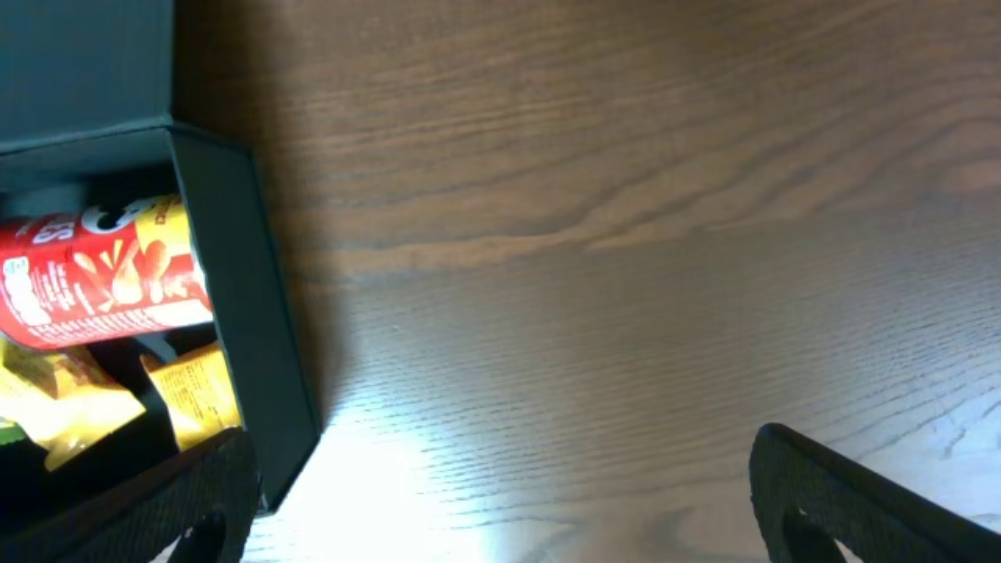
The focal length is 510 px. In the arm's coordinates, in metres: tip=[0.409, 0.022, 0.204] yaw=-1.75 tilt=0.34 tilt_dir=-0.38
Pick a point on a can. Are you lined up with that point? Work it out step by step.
Can: at (102, 271)
Where the gripper would land: (473, 304)
Error right in the picture ≈ -0.152 m
Error up in the picture ≈ 0.027 m
Picture right, in the arm's axes = (cos(yaw), sin(yaw)) = (cos(-1.75), sin(-1.75)) = (-0.178, -0.984)
Picture up, in the arm's axes = (-sin(yaw), cos(yaw)) = (0.984, -0.178)
Move = error right · picture right + error up · picture up = -0.152 · (-0.178, -0.984) + 0.027 · (0.984, -0.178) = (0.054, 0.145) m
New position = tip + move = (0.409, 0.022) + (0.054, 0.145) = (0.463, 0.167) m
Length of the move = √(0.054² + 0.145²) = 0.155 m
Lined up (within 0.02 m)? 0.155 ≥ 0.02, so no
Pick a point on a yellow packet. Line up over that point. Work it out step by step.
Yellow packet: at (193, 383)
Where the gripper would land: (473, 304)
Error right in the picture ≈ -0.136 m
Error up in the picture ≈ -0.030 m
Picture right, in the arm's axes = (cos(yaw), sin(yaw)) = (cos(-1.75), sin(-1.75)) = (-0.178, -0.984)
Picture up, in the arm's axes = (-sin(yaw), cos(yaw)) = (0.984, -0.178)
Move = error right · picture right + error up · picture up = -0.136 · (-0.178, -0.984) + (-0.030) · (0.984, -0.178) = (-0.005, 0.139) m
New position = tip + move = (0.409, 0.022) + (-0.005, 0.139) = (0.404, 0.161) m
Length of the move = √((-0.005)² + 0.139²) = 0.139 m
Lined up before the move (within 0.02 m)? 0.139 ≥ 0.02, so no
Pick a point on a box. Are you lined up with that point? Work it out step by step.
Box: at (96, 143)
Where the gripper would land: (473, 304)
Error right in the picture ≈ -0.157 m
Error up in the picture ≈ 0.079 m
Picture right, in the arm's axes = (cos(yaw), sin(yaw)) = (cos(-1.75), sin(-1.75)) = (-0.178, -0.984)
Picture up, in the arm's axes = (-sin(yaw), cos(yaw)) = (0.984, -0.178)
Move = error right · picture right + error up · picture up = -0.157 · (-0.178, -0.984) + 0.079 · (0.984, -0.178) = (0.106, 0.140) m
New position = tip + move = (0.409, 0.022) + (0.106, 0.140) = (0.515, 0.162) m
Length of the move = √(0.106² + 0.140²) = 0.176 m
Lined up (within 0.02 m)? 0.176 ≥ 0.02, so no
